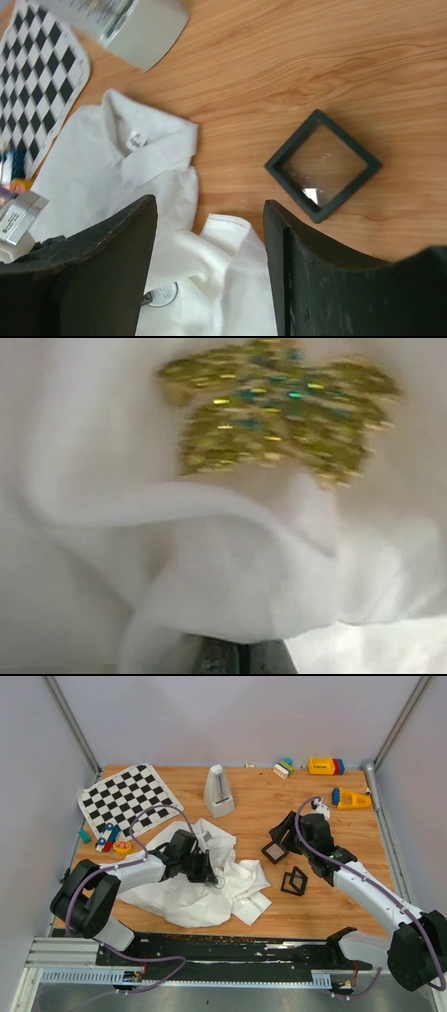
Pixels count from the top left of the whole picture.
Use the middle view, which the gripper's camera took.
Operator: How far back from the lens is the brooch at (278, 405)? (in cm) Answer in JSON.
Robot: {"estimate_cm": 16}
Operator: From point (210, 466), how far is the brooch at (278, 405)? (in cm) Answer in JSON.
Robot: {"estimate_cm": 2}
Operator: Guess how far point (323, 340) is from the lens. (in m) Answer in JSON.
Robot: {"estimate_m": 0.16}
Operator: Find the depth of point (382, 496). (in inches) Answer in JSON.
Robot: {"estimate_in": 7}
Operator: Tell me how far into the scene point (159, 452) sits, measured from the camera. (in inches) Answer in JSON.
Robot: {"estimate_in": 6}
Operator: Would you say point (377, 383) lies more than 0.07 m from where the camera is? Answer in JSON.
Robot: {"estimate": true}
